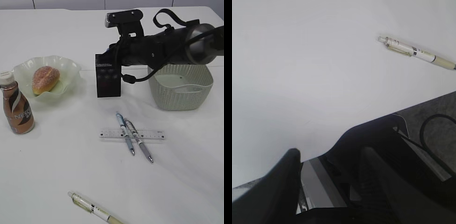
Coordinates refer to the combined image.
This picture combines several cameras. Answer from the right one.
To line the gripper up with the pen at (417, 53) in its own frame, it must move 0.020 m up.
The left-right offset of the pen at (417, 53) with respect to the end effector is 0.134 m right.
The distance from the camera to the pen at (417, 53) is 0.352 m.
